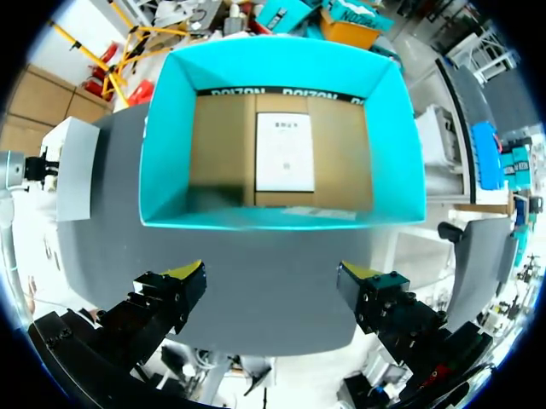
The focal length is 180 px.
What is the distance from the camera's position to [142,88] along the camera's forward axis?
0.984m

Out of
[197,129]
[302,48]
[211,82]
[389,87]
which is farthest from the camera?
[197,129]

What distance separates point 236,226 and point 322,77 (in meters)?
0.310

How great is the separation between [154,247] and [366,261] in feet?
1.591

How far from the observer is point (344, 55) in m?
0.213

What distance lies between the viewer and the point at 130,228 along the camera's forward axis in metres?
0.345

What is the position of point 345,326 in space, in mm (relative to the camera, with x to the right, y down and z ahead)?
(186, 319, 354)

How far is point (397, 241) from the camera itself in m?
0.354

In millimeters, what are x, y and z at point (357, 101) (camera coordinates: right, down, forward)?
(189, -227, 331)

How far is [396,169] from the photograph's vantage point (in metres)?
0.265

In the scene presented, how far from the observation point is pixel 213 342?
0.350 m

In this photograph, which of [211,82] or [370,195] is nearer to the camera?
[211,82]

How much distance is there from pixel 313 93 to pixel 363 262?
15.15 inches

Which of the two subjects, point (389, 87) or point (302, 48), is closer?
point (302, 48)

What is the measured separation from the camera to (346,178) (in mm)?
345

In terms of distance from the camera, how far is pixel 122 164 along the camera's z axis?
0.344 m

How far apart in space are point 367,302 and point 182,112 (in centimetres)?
38.0

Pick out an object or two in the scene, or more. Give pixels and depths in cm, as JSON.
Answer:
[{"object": "white sheet", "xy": [283, 152], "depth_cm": 34.5}, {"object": "teal box", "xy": [163, 153], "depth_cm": 24.0}]
